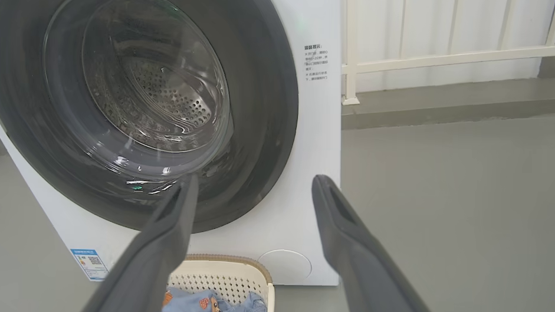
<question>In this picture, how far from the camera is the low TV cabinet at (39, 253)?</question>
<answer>Not in view.</answer>
<question>How far apart are the raised grey kerb at (459, 101) and the surface at (499, 92) in real space, point to point?</question>
<answer>0.191 m.</answer>
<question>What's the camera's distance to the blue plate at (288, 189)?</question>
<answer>Not in the image.</answer>
